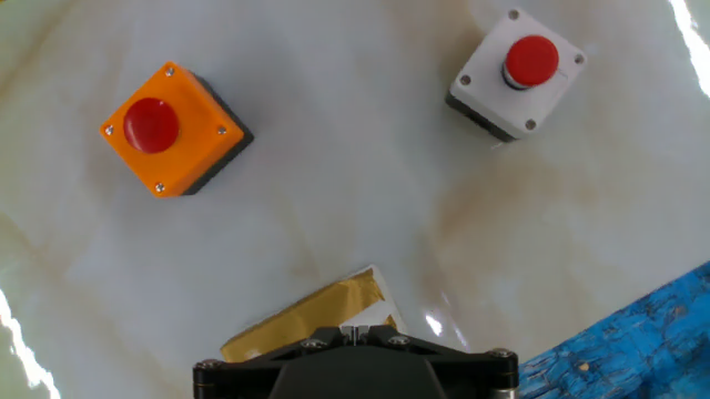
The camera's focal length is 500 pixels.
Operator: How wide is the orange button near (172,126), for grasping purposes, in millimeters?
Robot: 39 mm
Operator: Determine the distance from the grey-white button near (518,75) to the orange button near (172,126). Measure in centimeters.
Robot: 24.6 cm
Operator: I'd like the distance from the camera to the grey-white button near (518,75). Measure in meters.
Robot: 0.342 m
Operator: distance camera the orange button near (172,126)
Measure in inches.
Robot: 14.3 in
